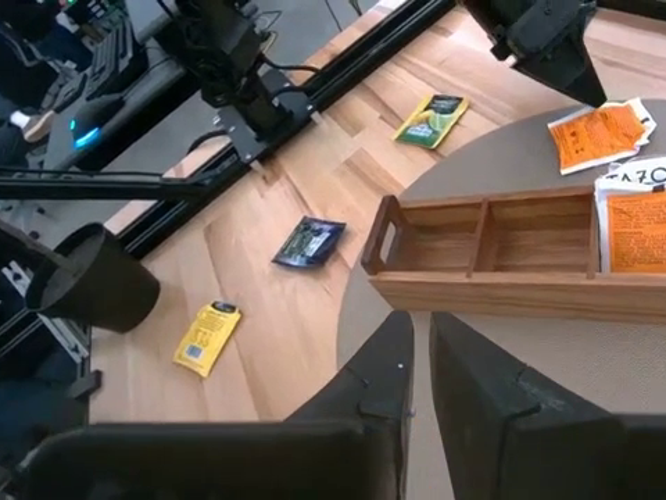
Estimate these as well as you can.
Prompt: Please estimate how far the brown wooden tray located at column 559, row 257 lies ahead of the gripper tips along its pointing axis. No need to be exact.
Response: Roughly 20 centimetres.

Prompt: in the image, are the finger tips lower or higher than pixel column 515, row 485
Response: Higher.

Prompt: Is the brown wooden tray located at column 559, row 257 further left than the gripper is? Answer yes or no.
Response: No.

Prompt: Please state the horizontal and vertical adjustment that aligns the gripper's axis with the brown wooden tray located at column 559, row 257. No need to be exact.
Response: 12 centimetres right, then 6 centimetres down.

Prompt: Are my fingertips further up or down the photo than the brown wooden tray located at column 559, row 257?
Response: Down.

